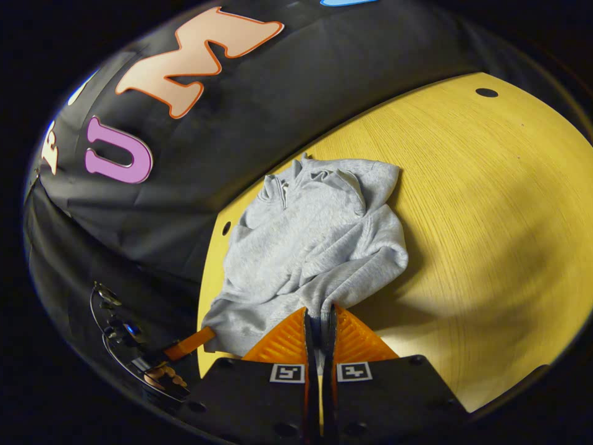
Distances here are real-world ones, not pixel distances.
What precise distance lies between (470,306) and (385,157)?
299 mm

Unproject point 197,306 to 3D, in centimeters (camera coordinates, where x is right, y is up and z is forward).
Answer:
(-56.4, -51.1, 90.6)

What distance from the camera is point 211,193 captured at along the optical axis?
24.85 inches

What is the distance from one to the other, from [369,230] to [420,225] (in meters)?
0.073

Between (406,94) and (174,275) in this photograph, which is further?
(174,275)

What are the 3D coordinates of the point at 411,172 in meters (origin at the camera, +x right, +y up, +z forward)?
(0.174, 0.089, 0.260)

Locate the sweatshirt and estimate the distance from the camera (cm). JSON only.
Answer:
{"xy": [307, 241], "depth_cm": 30.0}

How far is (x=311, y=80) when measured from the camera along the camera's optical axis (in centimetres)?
33.4

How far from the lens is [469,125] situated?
201mm

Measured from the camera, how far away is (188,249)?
81.3 cm

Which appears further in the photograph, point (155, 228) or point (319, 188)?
point (155, 228)

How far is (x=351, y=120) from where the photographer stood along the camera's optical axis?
1.465 feet

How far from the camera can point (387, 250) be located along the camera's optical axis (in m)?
0.179

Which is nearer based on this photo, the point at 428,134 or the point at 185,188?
the point at 428,134

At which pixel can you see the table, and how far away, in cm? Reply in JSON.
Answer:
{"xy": [480, 216], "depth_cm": 15.8}

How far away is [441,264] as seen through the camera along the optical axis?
0.174 metres

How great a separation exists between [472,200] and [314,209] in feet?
0.804

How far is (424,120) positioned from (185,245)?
3.176ft

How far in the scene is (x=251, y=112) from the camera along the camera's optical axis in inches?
16.02
